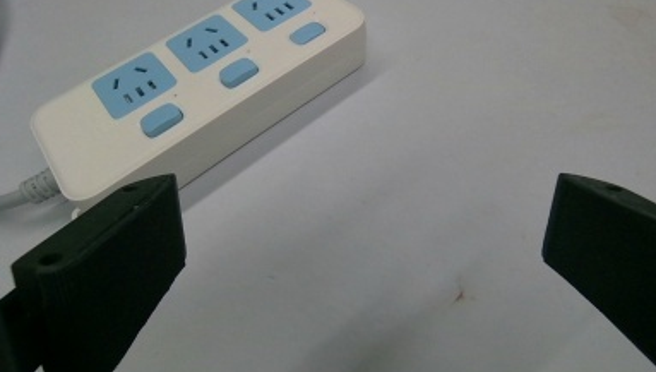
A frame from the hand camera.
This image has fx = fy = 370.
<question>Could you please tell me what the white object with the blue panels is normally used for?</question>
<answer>It is normally used to supply electricity to several plugged-in devices at once.</answer>
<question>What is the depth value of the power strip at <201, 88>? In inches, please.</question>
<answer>About 7.0 in</answer>
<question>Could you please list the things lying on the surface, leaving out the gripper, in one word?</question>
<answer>Extension</answer>
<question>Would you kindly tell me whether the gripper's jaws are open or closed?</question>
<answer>The gripper's jaws are open.</answer>
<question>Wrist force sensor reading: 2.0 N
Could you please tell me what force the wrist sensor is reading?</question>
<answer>The wrist force sensor is reading 2.0 N.</answer>
